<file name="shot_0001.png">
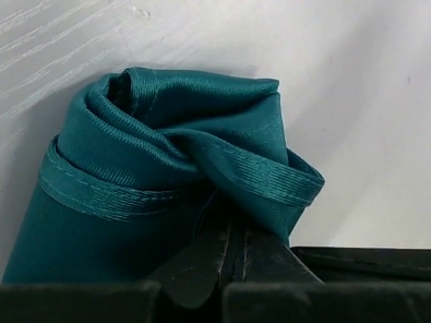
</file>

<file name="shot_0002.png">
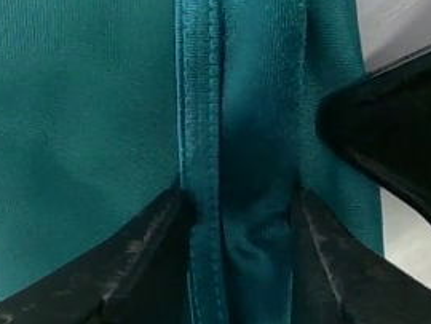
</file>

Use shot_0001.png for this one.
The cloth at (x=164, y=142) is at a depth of 10.3 centimetres.
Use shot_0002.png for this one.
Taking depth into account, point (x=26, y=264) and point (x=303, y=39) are 8.7 centimetres apart.
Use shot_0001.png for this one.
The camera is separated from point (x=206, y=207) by 11.7 centimetres.
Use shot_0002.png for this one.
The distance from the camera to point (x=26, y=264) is 15.8 centimetres.
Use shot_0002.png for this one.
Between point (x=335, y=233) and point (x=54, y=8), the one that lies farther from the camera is point (x=54, y=8).
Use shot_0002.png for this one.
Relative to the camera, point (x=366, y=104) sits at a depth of 12.6 centimetres.
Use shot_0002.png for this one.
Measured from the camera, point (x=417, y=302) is 7.9 centimetres away.
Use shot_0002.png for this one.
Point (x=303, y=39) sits 13.1 centimetres from the camera.
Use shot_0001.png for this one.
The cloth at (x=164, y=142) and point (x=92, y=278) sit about 4.0 centimetres from each other.
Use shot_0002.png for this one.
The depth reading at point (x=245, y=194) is 14.3 centimetres.
